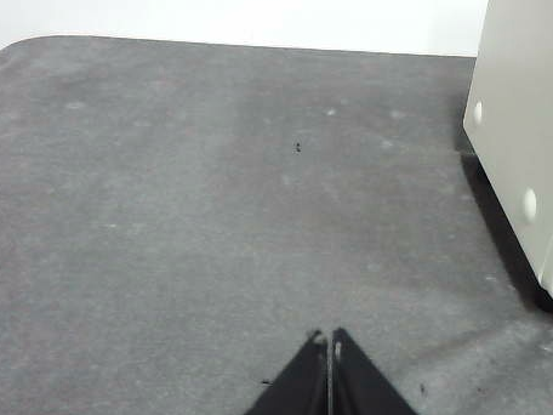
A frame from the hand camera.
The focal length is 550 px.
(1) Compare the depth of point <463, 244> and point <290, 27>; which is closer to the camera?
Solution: Point <463, 244> is nearer the lens.
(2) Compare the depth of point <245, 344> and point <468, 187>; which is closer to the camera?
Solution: Point <245, 344> is nearer the lens.
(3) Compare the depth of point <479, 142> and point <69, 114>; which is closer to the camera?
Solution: Point <479, 142> is nearer the lens.
